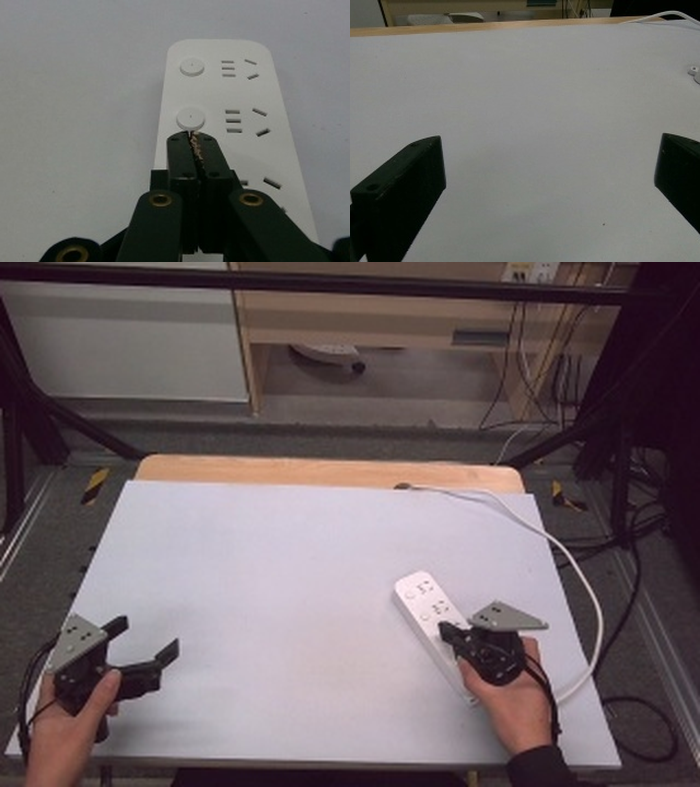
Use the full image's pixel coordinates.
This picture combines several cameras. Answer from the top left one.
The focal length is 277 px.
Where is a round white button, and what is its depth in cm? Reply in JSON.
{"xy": [190, 118], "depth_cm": 14.2}
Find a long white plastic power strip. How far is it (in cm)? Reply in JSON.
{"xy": [250, 93], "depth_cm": 15.3}
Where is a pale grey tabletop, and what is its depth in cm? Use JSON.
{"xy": [22, 106], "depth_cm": 19.5}
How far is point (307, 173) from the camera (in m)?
0.155
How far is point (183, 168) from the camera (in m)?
0.078
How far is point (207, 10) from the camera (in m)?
0.264
